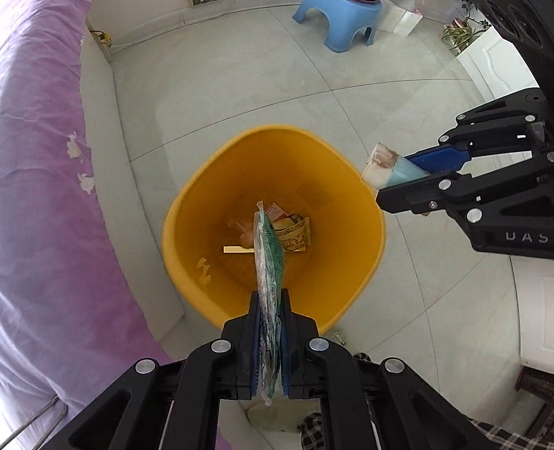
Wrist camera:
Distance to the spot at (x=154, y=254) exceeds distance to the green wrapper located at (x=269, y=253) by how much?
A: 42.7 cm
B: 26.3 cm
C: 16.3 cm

A

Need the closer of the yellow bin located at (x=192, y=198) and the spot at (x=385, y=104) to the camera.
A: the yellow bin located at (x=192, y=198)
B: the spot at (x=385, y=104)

A

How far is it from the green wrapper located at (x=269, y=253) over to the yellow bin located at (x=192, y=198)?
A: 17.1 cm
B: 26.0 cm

A

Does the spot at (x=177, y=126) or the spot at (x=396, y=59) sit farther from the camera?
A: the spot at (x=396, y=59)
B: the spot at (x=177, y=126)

A

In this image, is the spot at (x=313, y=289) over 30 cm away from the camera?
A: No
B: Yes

B

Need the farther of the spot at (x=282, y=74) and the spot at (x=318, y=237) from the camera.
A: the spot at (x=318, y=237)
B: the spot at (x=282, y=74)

B

